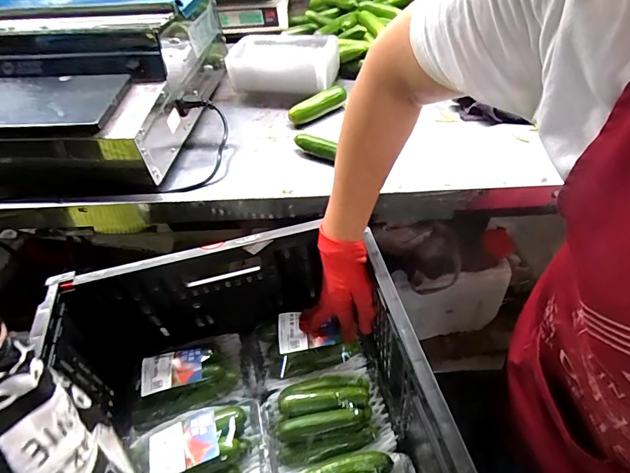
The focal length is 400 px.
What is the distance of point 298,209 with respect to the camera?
22.45 inches

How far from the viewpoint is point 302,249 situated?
560mm

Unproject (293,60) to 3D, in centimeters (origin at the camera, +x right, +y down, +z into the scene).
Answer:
(-3.7, -33.5, 77.4)

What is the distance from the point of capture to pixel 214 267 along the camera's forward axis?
547 millimetres

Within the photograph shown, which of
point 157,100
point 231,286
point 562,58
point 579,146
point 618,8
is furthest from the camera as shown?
point 157,100

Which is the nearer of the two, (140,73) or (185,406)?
(185,406)

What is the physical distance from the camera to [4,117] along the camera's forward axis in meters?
0.620

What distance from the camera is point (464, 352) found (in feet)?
3.274

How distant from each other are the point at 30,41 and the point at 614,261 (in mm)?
843

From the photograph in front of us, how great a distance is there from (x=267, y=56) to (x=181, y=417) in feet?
2.052

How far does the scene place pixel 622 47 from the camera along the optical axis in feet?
0.581

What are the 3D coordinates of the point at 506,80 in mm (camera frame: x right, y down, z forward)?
(131, -106, 261)

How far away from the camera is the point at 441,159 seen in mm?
710

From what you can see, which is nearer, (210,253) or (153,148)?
(210,253)

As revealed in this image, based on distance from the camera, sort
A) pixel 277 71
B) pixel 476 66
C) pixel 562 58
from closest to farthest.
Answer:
pixel 562 58 < pixel 476 66 < pixel 277 71

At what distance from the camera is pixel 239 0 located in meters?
0.946

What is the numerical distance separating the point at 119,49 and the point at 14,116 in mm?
177

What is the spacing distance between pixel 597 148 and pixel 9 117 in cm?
72.5

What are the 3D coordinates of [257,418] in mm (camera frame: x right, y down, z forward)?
(-75, 252, 570)

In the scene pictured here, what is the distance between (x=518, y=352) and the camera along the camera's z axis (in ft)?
1.780

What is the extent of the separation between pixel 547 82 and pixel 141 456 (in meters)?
0.601

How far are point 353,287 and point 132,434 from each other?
356mm
